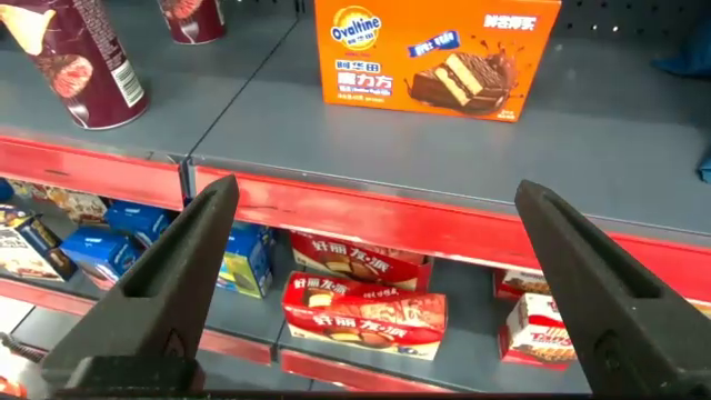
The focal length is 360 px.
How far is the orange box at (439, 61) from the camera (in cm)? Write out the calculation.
Actual size ≈ 17.7 cm
Opposite edges: (320, 61), (539, 61)
Size in the image = 539 − 320 = 219 px
Depth = focal length × actual size ÷ size in the image = 360 × 17.7 ÷ 219 = 29.1 cm
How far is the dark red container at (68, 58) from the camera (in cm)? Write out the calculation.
Actual size ≈ 6.2 cm
Opposite edges: (45, 76), (111, 27)
Size in the image = √((111 − 45)² + (76 − 27)²) = 82 px
Depth = focal length × actual size ÷ size in the image = 360 × 6.2 ÷ 82 = 27.2 cm
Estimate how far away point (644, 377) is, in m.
0.069
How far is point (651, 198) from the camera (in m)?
0.262
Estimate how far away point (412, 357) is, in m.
0.600
